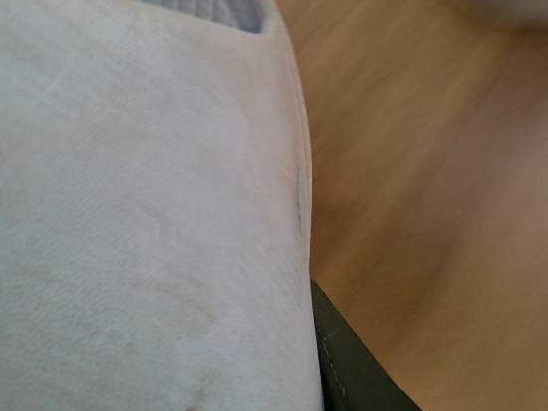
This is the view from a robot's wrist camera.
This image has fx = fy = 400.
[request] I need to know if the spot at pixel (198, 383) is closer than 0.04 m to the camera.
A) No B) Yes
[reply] A
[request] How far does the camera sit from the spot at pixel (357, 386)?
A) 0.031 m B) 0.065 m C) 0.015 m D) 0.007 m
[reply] B
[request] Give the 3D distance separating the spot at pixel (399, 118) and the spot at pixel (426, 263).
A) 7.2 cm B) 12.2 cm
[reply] A
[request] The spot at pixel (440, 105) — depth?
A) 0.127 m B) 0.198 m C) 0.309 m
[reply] B
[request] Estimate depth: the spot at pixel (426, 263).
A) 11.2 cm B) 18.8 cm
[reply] B
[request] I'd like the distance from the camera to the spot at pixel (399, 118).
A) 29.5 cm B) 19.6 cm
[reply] B
